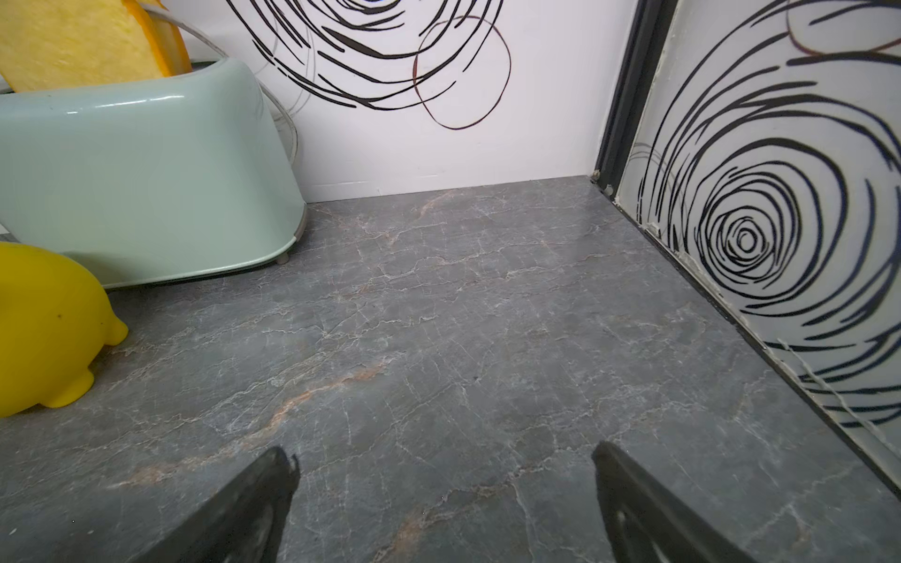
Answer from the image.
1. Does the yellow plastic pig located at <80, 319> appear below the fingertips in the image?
no
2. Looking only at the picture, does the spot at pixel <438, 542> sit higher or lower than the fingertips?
lower
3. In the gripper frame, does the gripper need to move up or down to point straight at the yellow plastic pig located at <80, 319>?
down
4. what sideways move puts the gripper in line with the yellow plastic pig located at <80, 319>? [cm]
26.7 to the left
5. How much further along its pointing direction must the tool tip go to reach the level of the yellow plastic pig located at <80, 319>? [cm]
13.0
